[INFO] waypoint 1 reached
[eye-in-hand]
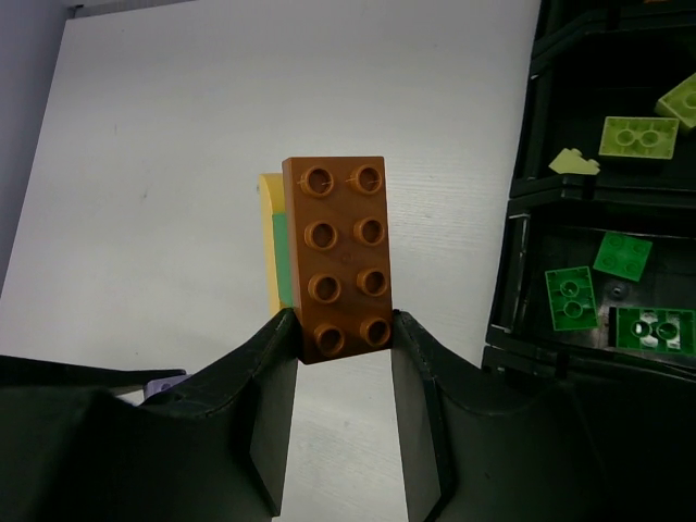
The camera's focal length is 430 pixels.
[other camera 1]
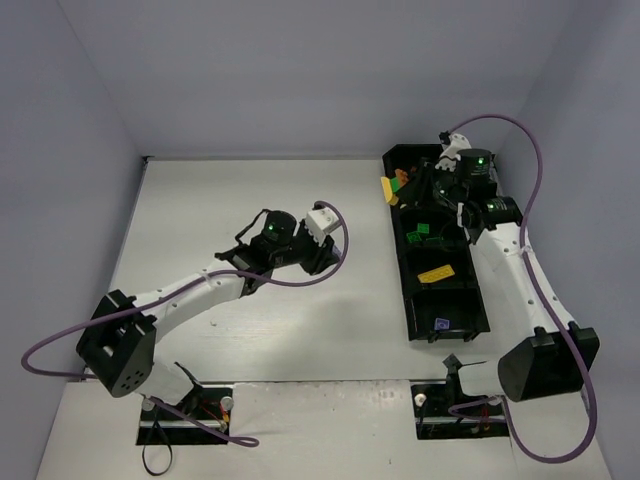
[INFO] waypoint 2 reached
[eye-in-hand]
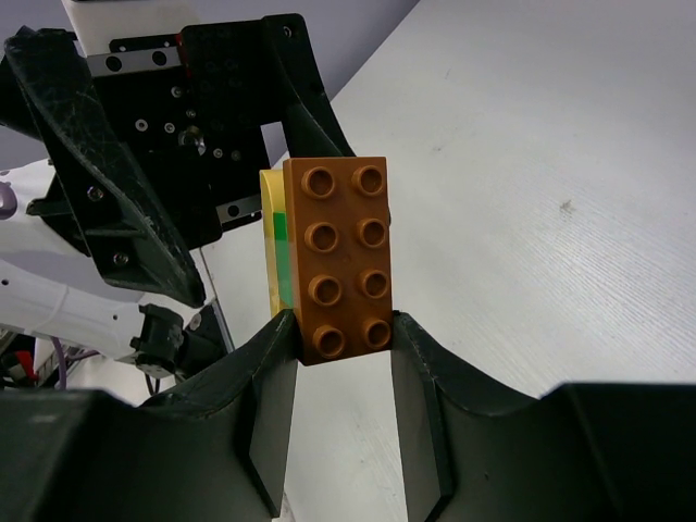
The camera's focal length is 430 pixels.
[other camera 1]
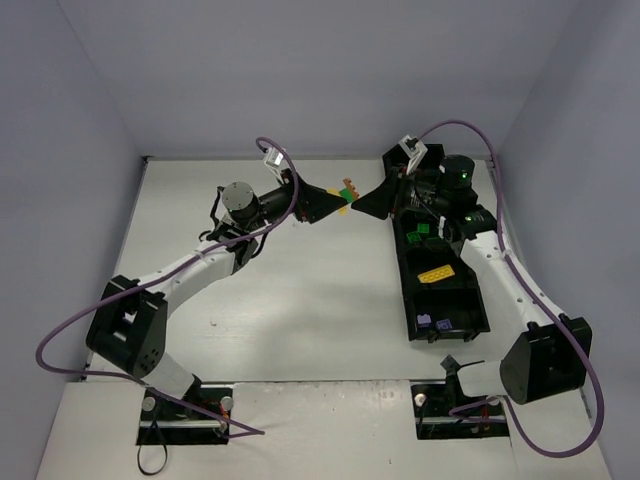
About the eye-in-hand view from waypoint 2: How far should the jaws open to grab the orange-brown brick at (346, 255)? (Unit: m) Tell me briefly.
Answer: 0.031 m
